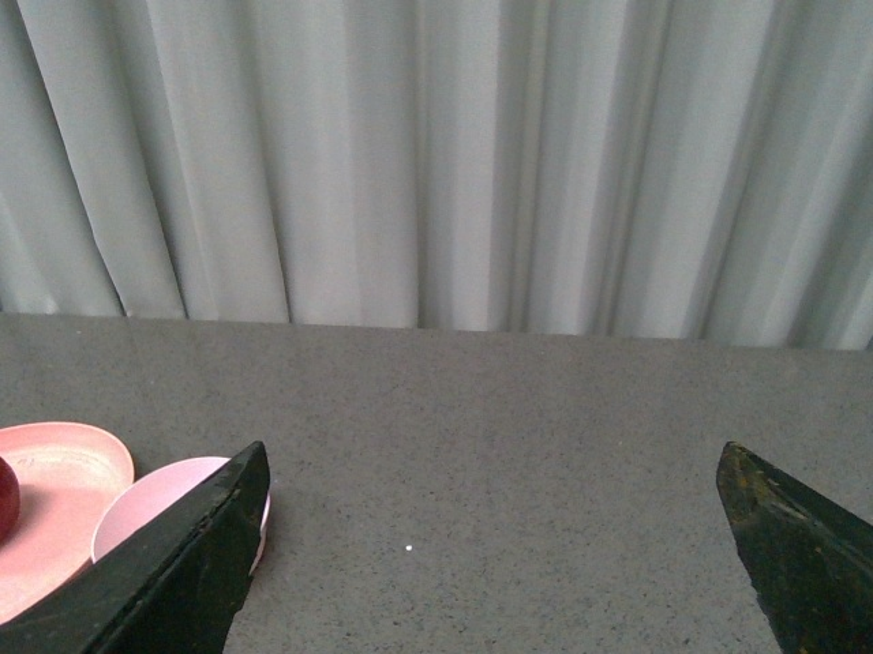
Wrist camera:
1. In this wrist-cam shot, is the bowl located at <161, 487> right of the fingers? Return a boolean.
False
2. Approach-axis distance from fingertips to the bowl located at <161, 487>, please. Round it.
24 centimeters.
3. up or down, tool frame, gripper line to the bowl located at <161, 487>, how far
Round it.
Down 25 centimeters.
